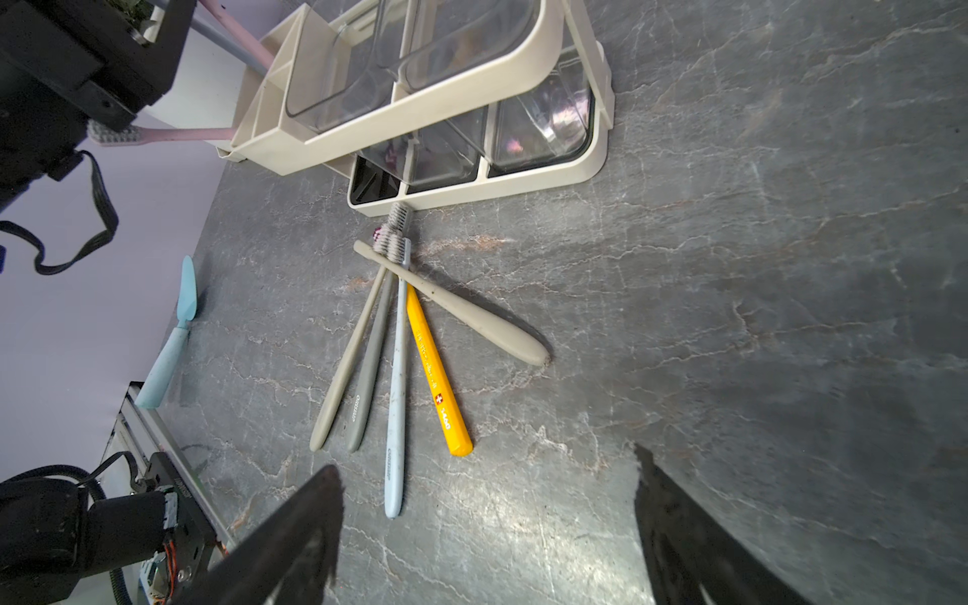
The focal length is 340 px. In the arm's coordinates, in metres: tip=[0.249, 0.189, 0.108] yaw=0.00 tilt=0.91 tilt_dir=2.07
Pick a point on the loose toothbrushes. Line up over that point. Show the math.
Loose toothbrushes: at (398, 377)
Spot straight below the gripper: (588, 452)
Offset right in the image ~ -0.129 m
Offset up in the image ~ 0.039 m
Image right, in the arm's axes = (cos(yaw), sin(yaw)) = (cos(0.00), sin(0.00)) = (1.000, 0.000)
Image up, in the arm's axes = (-sin(yaw), cos(yaw)) = (0.000, 1.000)
Move = offset right * image right + offset up * image up = -0.129 * (1.000, 0.000) + 0.039 * (0.000, 1.000) = (-0.129, 0.039) m
Goal = tip + move = (0.249, 0.189) + (-0.129, 0.039) = (0.120, 0.228) m
Distance to move = sqrt((-0.129)**2 + 0.039**2) = 0.135 m
Lined up already (within 0.02 m)? 0.135 >= 0.02, so no
